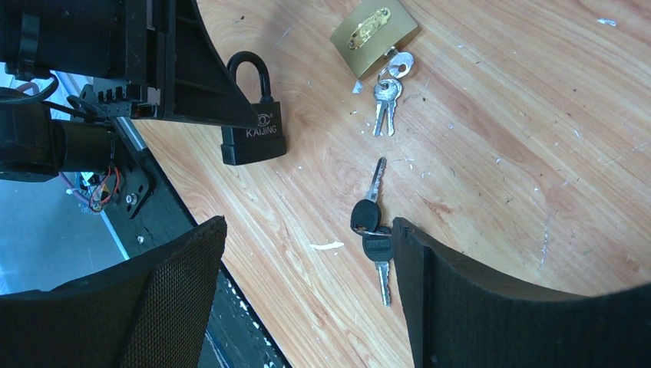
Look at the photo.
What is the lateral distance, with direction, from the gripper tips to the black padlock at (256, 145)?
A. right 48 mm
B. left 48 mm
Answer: B. left 48 mm
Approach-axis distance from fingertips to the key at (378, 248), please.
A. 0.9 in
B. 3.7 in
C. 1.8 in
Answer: C. 1.8 in
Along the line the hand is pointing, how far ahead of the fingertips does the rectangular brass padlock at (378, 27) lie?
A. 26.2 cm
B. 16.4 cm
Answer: B. 16.4 cm
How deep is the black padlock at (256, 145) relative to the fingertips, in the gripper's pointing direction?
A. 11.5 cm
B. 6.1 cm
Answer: A. 11.5 cm
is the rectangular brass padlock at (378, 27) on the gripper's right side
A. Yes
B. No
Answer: A. Yes
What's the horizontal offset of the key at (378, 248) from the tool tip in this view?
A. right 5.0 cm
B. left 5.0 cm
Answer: A. right 5.0 cm
